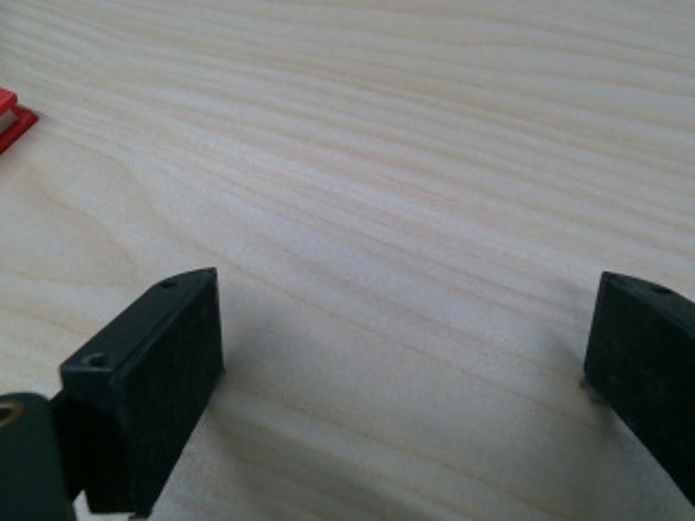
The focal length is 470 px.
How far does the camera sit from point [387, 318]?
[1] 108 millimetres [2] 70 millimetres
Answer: 1
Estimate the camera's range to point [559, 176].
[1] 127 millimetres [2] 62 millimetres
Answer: 1
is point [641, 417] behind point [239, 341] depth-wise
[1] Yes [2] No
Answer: 2
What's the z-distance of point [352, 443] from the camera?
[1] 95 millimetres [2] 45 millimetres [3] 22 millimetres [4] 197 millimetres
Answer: 1
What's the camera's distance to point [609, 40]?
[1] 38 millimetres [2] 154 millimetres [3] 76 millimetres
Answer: 2
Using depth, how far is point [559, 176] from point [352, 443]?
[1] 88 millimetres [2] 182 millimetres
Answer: 1
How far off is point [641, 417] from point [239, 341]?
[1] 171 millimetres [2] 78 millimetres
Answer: 2
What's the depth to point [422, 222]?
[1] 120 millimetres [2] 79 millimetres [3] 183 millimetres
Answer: 1
